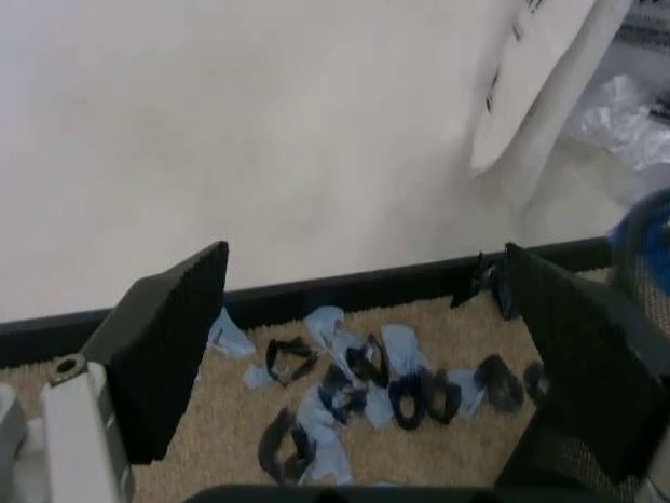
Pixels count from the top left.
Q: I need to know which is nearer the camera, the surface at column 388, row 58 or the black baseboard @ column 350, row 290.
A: surface at column 388, row 58
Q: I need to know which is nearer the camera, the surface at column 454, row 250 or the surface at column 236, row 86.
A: surface at column 236, row 86
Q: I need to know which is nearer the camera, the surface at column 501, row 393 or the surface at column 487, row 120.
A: surface at column 487, row 120
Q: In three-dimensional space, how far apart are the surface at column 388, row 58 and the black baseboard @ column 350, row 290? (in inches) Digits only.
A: 8.8
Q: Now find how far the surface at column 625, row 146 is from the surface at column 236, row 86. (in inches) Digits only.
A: 15.7
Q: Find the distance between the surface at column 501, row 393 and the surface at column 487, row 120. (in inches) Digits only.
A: 10.0
